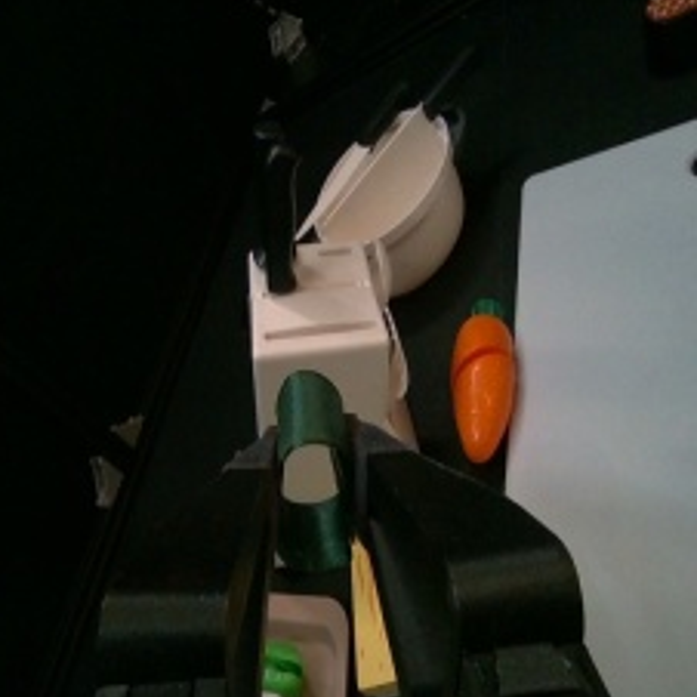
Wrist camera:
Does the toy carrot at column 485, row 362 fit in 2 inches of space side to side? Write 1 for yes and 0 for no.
1
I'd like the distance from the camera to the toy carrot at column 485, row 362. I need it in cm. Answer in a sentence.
The camera sees the toy carrot at column 485, row 362 at a depth of 28.1 centimeters.
